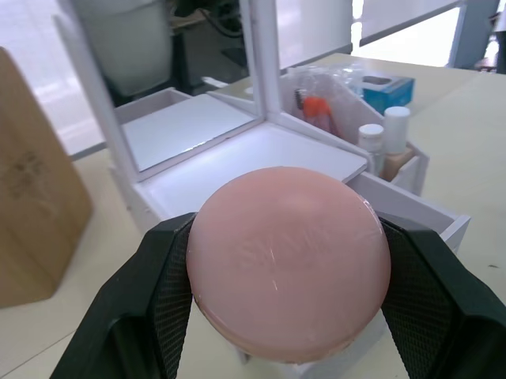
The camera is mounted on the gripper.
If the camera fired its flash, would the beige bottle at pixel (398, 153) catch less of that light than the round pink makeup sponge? yes
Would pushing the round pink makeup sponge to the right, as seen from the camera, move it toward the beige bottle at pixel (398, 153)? yes
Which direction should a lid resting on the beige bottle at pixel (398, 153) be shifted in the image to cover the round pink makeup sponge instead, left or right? left
